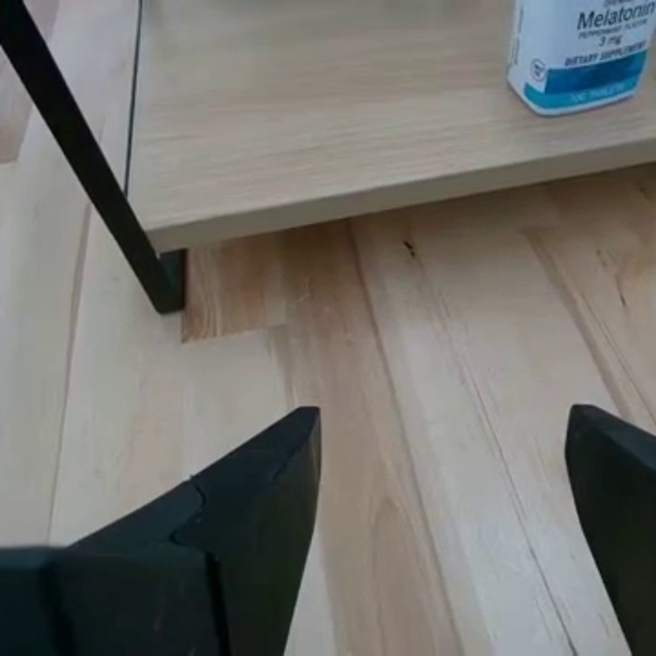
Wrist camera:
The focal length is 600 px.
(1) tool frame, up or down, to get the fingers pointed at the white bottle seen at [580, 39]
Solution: up
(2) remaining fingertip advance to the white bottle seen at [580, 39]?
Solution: 14.5 cm
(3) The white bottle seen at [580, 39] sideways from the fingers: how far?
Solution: right: 5.5 cm
